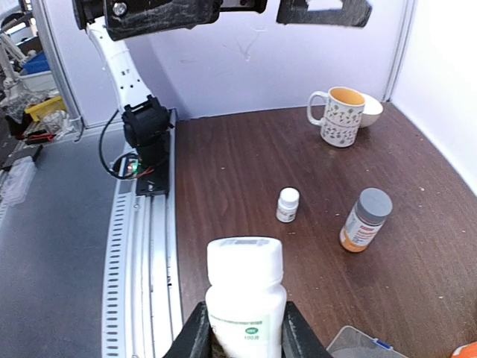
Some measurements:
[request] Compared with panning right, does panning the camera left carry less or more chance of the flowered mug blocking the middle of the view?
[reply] less
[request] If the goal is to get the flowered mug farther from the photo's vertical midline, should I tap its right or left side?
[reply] left
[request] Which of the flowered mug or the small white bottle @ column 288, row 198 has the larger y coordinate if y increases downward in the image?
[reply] the small white bottle
